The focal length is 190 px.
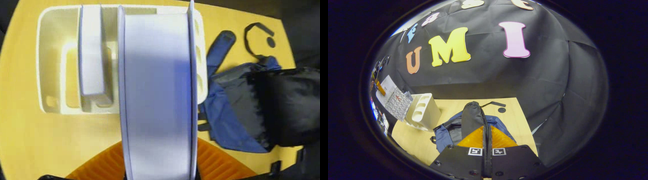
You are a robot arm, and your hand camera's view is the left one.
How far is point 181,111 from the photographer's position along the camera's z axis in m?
0.102

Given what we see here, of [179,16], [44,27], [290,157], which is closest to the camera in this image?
[179,16]

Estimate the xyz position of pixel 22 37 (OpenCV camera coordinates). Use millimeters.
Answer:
(-408, -154, 403)

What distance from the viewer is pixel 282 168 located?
0.589m

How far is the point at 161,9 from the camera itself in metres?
0.357

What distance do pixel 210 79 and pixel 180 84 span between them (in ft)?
1.471

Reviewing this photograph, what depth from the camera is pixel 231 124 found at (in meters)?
0.525

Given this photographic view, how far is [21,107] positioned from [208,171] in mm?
492

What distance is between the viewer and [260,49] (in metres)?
0.619

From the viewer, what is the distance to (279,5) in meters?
0.538

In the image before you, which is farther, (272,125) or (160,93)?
(272,125)

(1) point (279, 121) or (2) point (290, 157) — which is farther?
(2) point (290, 157)

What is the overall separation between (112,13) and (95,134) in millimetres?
336

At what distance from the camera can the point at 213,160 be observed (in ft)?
0.360

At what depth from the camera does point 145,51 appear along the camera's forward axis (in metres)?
0.099

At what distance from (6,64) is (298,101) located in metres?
0.836

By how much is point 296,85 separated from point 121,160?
493 millimetres

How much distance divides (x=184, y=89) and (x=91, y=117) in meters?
0.399

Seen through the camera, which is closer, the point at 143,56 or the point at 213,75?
the point at 143,56

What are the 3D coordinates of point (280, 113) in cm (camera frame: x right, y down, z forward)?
(35.2, 9.5, 45.2)

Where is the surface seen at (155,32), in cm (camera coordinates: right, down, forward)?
(-0.3, -3.7, 9.9)

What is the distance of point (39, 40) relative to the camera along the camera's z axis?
30.3cm

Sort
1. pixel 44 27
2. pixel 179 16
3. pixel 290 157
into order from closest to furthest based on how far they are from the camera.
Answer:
pixel 179 16, pixel 44 27, pixel 290 157
